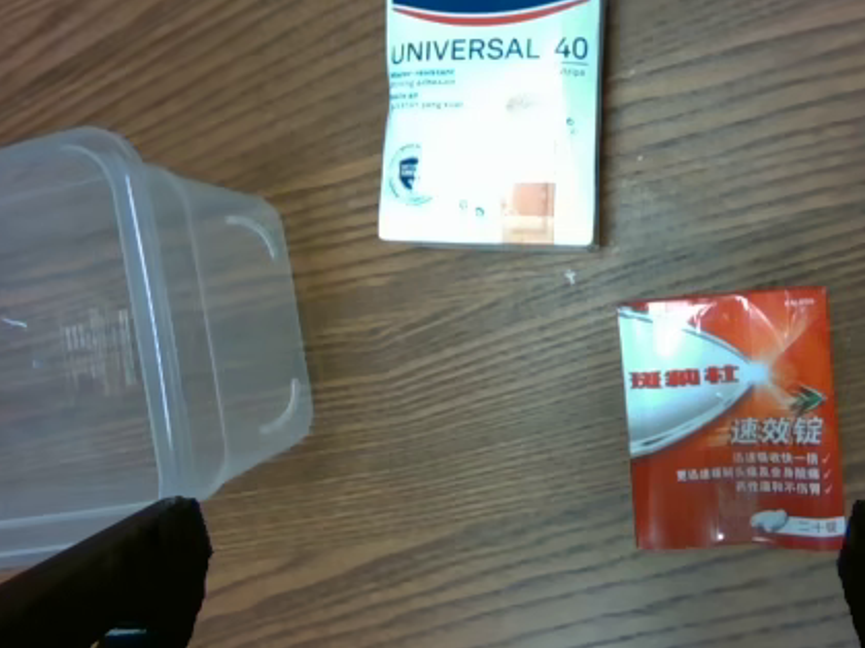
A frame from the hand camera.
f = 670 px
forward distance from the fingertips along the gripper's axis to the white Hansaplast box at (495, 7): 183mm
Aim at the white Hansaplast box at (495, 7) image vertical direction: up
